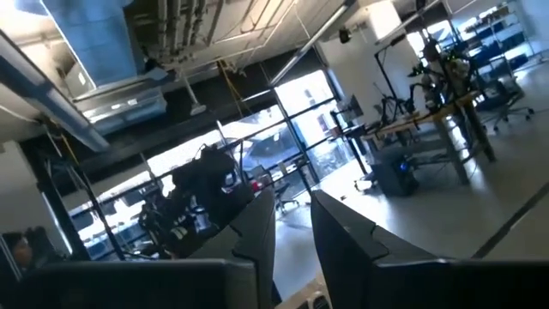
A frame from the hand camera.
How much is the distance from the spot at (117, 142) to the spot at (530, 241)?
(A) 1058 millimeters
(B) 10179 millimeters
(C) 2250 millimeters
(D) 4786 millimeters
D
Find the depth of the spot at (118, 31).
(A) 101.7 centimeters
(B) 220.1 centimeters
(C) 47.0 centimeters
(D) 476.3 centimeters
B
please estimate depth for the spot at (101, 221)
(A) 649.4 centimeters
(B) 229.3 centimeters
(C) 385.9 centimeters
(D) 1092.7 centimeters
C
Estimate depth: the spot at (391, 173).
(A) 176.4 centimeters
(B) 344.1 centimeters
B
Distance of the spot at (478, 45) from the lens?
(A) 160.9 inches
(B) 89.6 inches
A
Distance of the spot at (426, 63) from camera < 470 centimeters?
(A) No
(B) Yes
B
